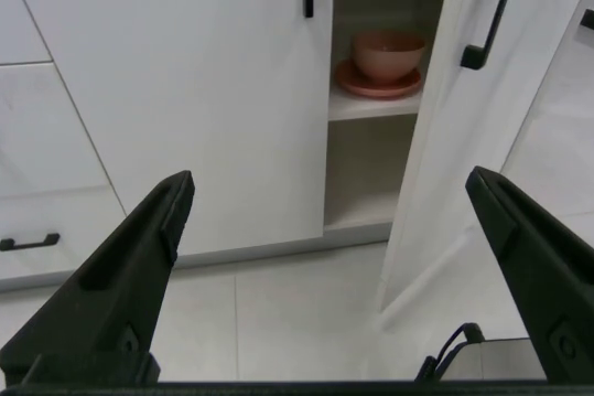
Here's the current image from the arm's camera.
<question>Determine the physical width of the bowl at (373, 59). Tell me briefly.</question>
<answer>Around 123 mm, I'd say.</answer>
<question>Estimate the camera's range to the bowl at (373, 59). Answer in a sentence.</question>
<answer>Its depth is about 654 mm.</answer>
